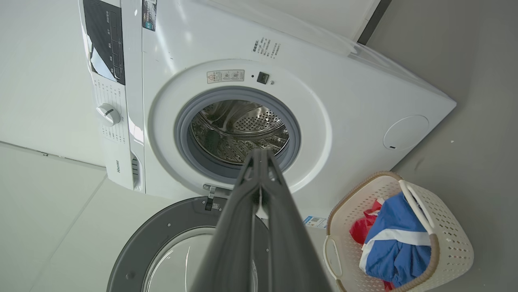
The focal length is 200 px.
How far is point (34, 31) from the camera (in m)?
0.87
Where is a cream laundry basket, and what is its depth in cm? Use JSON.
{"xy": [452, 250], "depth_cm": 33.0}
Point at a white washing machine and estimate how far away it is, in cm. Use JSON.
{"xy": [225, 79], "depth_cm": 42.8}
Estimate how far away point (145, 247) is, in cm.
52.4
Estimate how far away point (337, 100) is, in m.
0.44
